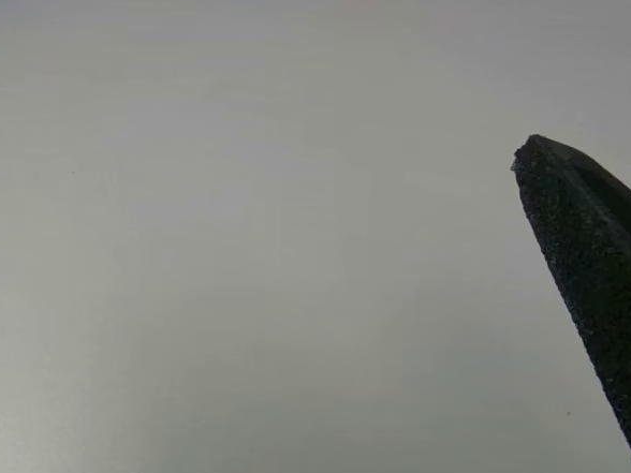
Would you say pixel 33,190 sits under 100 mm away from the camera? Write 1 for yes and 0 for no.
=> 0
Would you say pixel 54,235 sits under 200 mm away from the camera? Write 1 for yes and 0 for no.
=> 0
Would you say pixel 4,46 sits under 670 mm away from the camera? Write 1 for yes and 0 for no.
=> 1
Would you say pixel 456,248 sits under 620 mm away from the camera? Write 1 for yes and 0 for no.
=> 1
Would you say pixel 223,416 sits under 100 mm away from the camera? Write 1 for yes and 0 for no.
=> 0
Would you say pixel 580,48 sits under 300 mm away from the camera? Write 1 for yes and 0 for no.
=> 0
